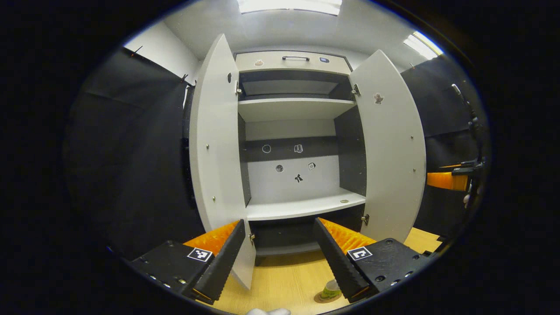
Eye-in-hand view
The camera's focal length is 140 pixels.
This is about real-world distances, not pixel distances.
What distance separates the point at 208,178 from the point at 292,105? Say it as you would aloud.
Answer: forty-three centimetres
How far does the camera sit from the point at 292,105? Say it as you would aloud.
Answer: forty-nine centimetres
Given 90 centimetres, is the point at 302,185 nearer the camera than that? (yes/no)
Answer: yes
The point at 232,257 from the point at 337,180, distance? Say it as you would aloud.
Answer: seventy-two centimetres
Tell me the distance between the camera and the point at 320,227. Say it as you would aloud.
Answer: thirteen centimetres
